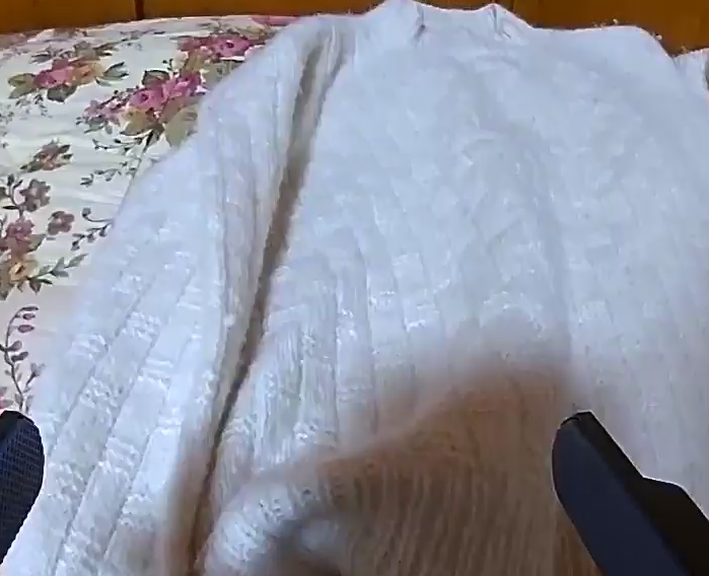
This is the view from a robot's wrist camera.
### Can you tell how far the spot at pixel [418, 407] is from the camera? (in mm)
234 mm.

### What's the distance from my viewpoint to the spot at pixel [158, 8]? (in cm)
66.6 cm.

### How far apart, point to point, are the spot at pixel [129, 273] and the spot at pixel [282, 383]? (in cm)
9.2 cm.

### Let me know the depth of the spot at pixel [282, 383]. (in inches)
9.4 in.

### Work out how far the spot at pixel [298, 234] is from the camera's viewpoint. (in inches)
12.4 in.

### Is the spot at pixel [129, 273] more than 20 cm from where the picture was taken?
Yes.

